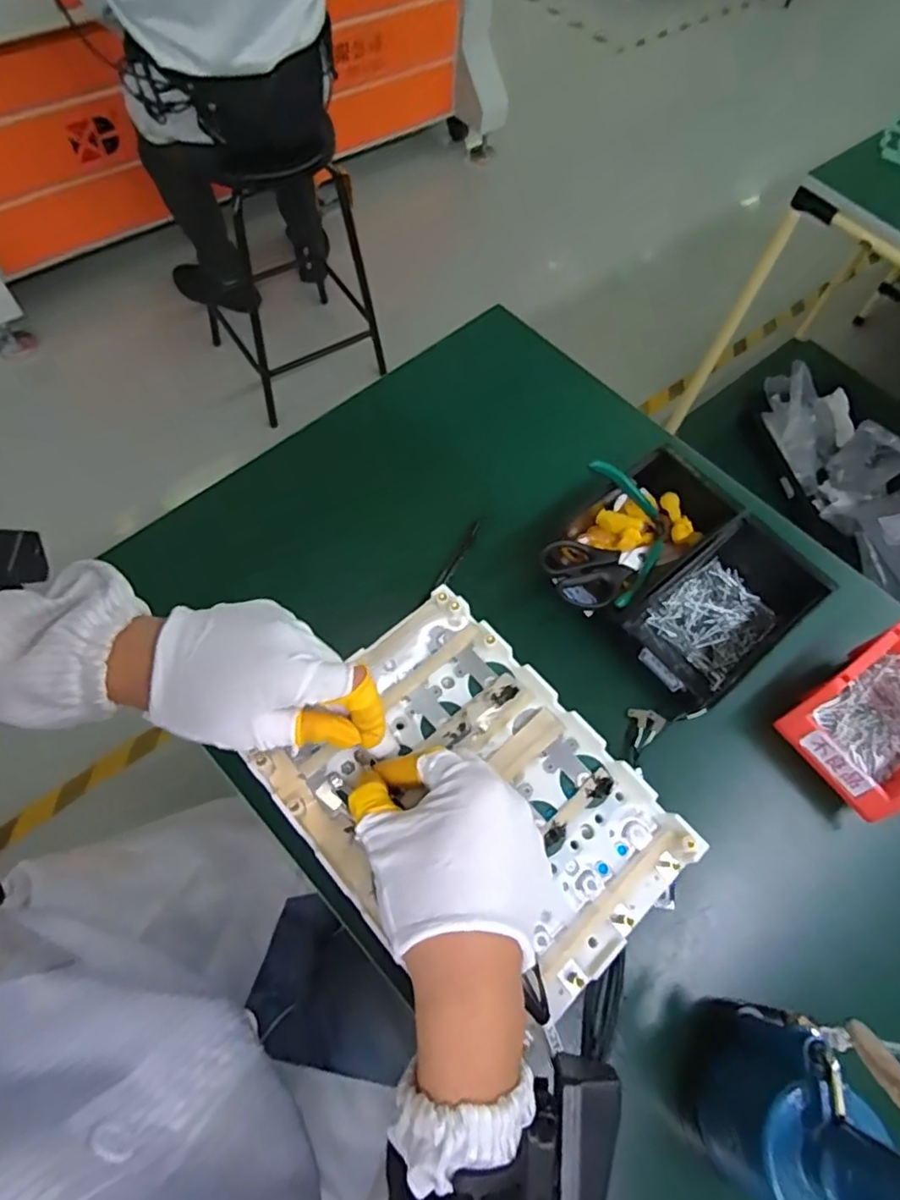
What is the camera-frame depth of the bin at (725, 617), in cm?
57.8
